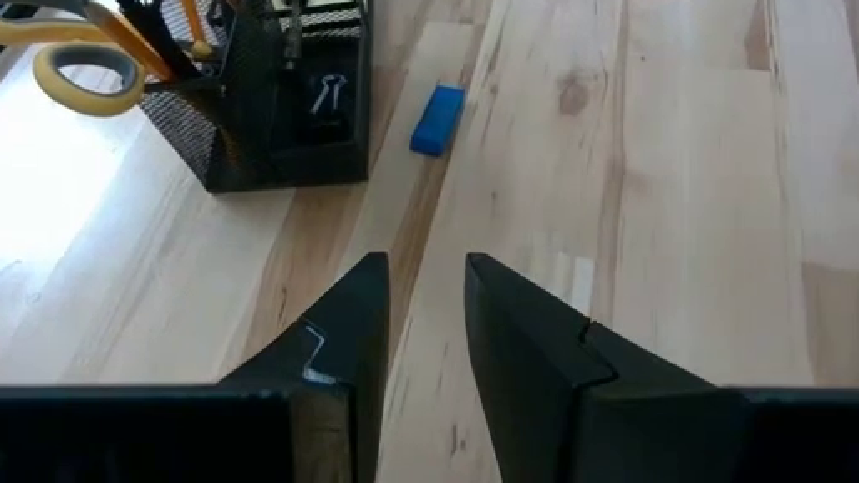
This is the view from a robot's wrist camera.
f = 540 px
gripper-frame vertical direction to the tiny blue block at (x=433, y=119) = down
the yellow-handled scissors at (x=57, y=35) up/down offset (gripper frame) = up 3.9 cm
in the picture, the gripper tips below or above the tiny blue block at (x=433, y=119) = below
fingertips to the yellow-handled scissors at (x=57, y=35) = 19.5 cm
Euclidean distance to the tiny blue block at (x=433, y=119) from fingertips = 23.9 cm
